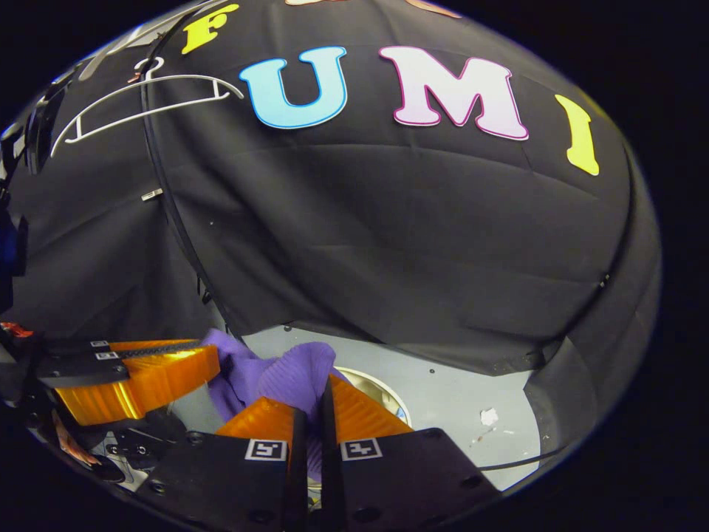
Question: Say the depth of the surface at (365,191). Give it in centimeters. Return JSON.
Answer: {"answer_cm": 63.3}

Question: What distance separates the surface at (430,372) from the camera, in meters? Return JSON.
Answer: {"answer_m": 0.987}

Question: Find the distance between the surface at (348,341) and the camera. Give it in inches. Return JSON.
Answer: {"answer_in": 45.7}

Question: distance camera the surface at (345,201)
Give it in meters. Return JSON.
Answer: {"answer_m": 0.668}

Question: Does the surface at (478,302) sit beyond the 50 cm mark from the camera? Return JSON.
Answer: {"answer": true}

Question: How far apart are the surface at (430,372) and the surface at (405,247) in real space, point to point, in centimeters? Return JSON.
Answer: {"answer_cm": 72.6}

